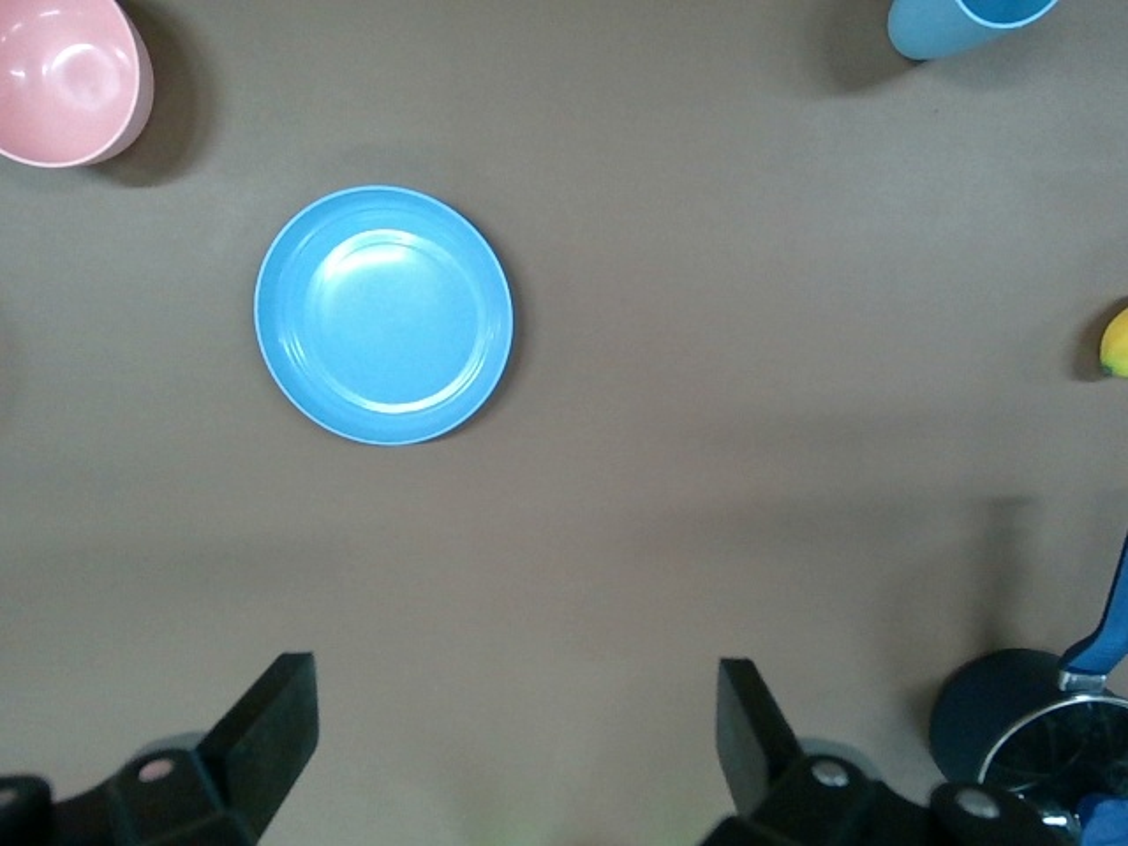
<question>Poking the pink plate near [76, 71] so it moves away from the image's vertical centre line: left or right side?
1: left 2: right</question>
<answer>2: right</answer>
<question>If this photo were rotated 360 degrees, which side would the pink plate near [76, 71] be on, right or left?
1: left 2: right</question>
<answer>1: left</answer>
